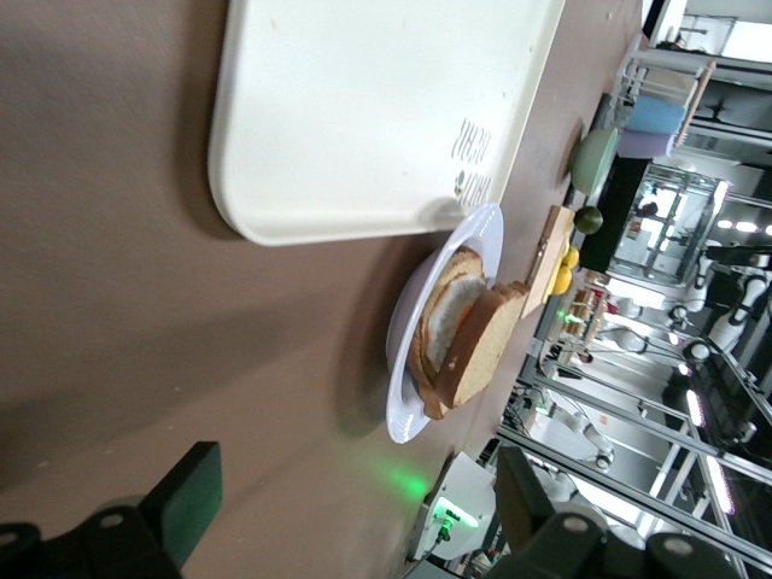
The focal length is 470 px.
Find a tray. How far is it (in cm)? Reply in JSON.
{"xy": [370, 117], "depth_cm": 24.0}
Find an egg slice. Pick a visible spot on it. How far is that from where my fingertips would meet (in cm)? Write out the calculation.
Where the fingertips would meet: pixel (360, 471), depth ≈ 16.4 cm
Egg slice: pixel (460, 294), depth ≈ 39.5 cm
Forward = object depth − fingertip depth = 39.5 − 16.4 = 23.1 cm
Right of the fingertips ≈ 7.0 cm
Down from the fingertips ≈ -6.2 cm
Straight-line distance = √(forward² + right² + down²) = √(23.1² + 7.0² + (-6.2)²) = 24.9 cm
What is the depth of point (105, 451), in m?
0.168
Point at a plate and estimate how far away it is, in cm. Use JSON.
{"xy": [480, 232], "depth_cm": 39.9}
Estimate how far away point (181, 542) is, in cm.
12.3
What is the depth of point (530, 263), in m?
0.894
